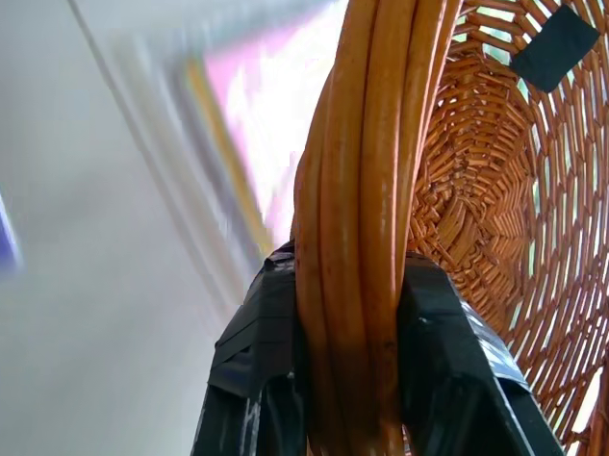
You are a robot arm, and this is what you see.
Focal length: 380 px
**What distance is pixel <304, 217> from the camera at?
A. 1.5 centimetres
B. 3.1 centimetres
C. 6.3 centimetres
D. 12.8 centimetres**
C

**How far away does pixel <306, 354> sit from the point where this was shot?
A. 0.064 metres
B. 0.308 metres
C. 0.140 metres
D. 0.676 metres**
A

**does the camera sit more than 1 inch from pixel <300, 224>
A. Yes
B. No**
A

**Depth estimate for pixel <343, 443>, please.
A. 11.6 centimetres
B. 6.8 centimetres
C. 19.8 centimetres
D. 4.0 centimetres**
B

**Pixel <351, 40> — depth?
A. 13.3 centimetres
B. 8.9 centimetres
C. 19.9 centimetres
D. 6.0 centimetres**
D

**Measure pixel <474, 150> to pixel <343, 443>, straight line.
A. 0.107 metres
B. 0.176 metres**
B

